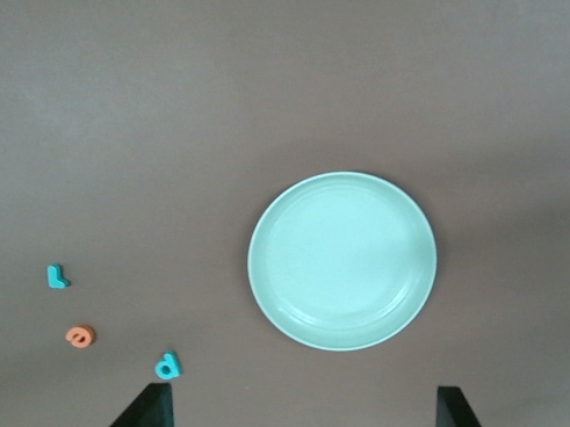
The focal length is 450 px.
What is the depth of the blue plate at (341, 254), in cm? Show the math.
Real size ≈ 19.9 cm
Opposite edges: (249, 261), (435, 261)
Size in the image = 435 - 249 = 186 px
Depth = focal length * real size / size in the image = 450 * 19.9 / 186 = 48.1 cm
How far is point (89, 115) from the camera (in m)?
0.448
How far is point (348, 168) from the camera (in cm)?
47.3
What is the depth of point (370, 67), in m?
0.448
